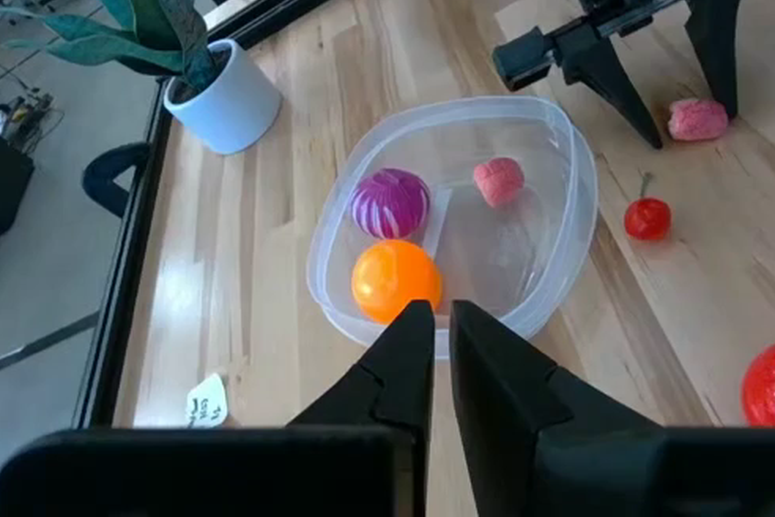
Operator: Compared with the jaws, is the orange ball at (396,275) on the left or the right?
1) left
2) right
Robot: 1
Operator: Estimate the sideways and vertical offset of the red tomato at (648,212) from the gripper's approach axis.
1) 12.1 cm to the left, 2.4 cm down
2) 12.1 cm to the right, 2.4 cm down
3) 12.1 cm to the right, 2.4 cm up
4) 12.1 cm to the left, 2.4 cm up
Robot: 2
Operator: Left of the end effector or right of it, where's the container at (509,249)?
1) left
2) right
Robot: 2
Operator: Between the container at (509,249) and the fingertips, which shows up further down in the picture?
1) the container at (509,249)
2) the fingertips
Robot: 2
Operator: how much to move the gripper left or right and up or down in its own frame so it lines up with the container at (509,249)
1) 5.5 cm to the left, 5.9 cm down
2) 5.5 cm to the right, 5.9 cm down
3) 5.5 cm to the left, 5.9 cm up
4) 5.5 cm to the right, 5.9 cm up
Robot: 2
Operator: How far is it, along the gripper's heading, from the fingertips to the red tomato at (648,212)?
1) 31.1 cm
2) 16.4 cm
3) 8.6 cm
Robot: 2
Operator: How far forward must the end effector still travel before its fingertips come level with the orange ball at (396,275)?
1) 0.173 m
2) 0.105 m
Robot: 1
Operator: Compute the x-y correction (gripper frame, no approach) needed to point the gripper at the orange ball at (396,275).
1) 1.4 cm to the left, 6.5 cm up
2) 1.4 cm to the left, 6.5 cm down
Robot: 2
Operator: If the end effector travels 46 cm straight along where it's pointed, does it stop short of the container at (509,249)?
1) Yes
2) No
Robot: 2
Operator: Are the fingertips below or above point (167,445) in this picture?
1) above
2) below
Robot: 1
